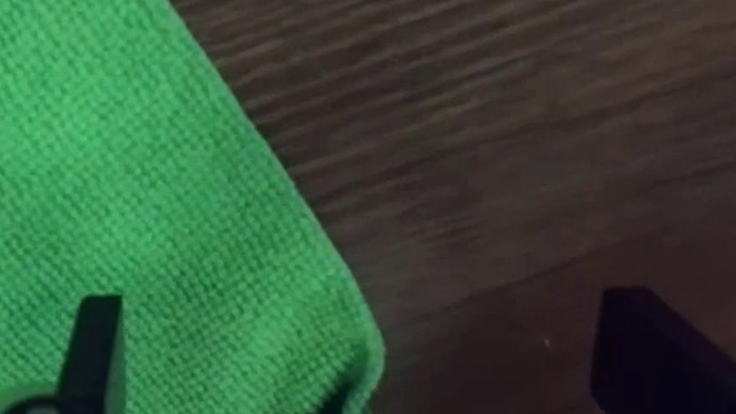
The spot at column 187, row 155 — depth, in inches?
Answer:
6.7 inches or so.
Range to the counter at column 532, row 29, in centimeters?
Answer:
The camera is 18.3 centimeters from the counter at column 532, row 29.
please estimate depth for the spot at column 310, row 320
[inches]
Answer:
I'd say 7.3 inches.
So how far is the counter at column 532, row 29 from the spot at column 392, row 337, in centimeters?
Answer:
I get 6.9 centimeters.
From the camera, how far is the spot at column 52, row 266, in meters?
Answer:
It's about 0.168 meters away.
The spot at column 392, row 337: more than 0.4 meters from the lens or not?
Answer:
No.
